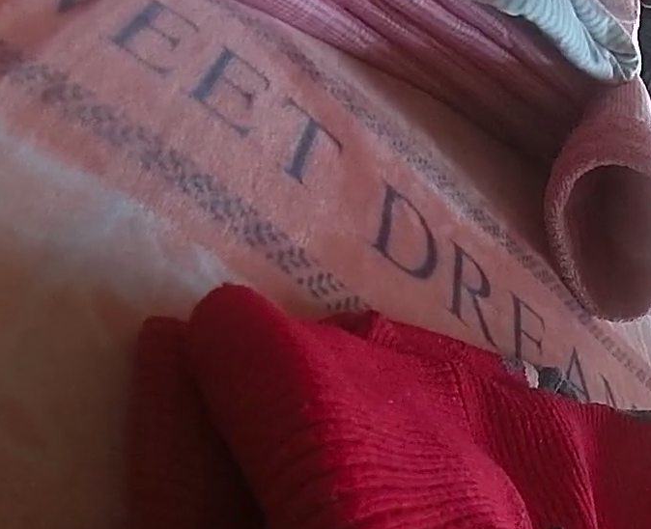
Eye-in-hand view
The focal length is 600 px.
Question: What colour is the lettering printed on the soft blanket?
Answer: The lettering is dark greyish blue.

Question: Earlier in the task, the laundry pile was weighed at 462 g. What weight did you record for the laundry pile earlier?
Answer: The laundry pile weighed 462 g.

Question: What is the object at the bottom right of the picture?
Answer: A red ribbed knit garment

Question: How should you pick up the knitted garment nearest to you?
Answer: Pinch a thick fold of it gently and lift slowly, so that you don't snag the knit or drag the blanket along.

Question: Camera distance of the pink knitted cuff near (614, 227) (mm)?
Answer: 301 mm.

